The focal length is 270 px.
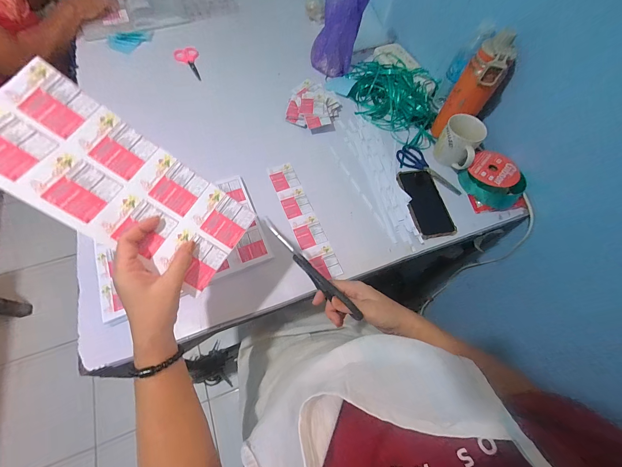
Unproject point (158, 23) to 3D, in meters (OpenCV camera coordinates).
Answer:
(-0.484, -0.662, 0.847)

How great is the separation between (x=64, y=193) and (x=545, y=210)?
0.800 meters

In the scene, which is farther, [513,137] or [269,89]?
[269,89]

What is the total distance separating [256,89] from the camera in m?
0.759

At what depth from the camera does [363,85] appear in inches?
29.53

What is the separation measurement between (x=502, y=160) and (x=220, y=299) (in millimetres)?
674

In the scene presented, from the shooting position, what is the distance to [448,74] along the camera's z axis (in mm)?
683

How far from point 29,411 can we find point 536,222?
186.2 centimetres

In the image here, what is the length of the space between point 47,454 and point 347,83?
1.752 metres

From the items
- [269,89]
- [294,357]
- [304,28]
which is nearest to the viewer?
[294,357]

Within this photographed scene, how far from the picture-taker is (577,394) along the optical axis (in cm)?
67.0

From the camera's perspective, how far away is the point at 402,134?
694mm

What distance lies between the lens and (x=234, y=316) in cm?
48.3

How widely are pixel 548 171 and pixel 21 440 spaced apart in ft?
6.167

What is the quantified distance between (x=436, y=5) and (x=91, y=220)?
923 mm

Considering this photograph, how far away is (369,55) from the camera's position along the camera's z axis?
82.9cm

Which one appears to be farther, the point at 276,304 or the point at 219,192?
the point at 276,304

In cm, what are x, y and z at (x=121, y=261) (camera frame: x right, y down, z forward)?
(-21.4, 3.2, 30.3)

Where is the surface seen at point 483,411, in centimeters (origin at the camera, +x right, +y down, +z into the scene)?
(14.4, 14.9, 22.4)

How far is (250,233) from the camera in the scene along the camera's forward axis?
52.9cm

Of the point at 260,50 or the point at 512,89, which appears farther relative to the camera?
the point at 260,50

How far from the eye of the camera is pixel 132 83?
707 millimetres

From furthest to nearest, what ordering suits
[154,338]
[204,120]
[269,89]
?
[269,89], [204,120], [154,338]
